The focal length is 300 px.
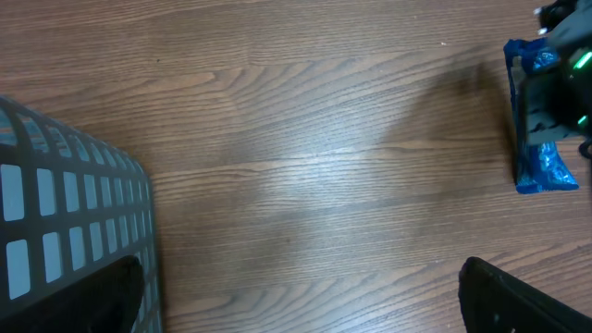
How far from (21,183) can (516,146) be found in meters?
0.512

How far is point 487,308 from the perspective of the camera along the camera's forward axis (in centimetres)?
8.1

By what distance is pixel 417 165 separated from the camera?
1.311 ft

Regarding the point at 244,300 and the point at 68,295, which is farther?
the point at 244,300

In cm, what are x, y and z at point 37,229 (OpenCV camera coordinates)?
(-13.8, 3.3, 15.8)

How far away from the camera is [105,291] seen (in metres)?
0.072

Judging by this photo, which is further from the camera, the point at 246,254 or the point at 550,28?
the point at 246,254

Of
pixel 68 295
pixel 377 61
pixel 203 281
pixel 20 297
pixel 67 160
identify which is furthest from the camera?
pixel 377 61

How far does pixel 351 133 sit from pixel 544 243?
0.302 m

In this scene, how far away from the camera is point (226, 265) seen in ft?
1.245

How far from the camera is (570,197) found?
408 mm

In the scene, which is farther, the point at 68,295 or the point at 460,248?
the point at 460,248

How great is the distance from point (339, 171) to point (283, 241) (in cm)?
11.5

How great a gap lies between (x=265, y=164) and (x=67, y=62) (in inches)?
11.31

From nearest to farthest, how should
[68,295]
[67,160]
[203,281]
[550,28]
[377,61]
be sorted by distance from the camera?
[68,295]
[67,160]
[550,28]
[203,281]
[377,61]

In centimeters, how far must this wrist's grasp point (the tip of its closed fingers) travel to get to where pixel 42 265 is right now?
14.9

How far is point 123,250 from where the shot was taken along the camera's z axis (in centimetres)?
26.1

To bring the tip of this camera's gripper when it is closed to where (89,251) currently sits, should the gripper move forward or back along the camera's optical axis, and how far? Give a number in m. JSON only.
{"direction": "forward", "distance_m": 0.108}

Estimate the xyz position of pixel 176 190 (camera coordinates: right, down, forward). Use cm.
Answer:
(-15.4, 2.9, 38.1)

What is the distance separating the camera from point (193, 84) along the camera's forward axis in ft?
1.278

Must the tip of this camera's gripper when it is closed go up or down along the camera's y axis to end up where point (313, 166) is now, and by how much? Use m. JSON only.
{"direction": "up", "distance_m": 0.036}

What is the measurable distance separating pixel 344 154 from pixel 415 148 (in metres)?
0.097

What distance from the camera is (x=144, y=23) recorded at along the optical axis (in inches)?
15.37

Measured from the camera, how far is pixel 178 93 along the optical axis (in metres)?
0.388

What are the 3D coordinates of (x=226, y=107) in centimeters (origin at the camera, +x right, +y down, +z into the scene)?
(-9.3, -7.8, 39.0)

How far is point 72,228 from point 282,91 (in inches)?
10.96

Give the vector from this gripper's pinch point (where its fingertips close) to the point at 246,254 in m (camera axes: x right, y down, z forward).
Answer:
(-0.064, 0.077, 0.286)
